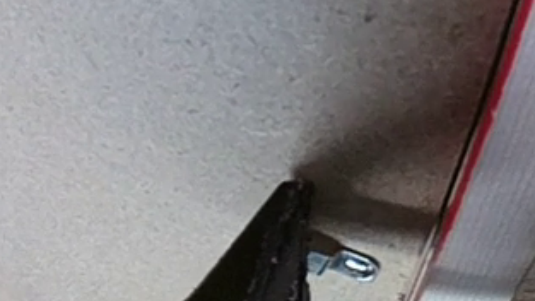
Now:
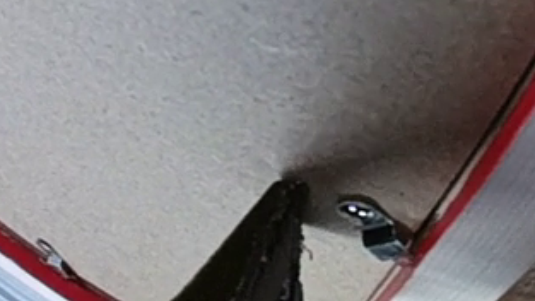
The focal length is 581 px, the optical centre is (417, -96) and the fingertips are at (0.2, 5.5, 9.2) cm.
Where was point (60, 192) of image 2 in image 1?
[90, 291]
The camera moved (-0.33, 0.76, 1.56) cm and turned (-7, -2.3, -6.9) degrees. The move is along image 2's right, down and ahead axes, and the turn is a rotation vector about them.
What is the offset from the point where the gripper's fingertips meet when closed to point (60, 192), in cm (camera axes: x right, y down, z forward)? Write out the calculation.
Same point in image 1: (90, 291)
Lens distortion: too large to triangulate
Depth by eye ≈ 12.1 cm
Right of the camera ≈ -9.5 cm
Down from the camera ≈ 7.7 cm
Offset = (right, down, depth) − fingertips = (-9.5, 7.7, 12.1) − (0.2, 5.5, 9.2) = (-9.7, 2.2, 2.9) cm
Between the fingers? no
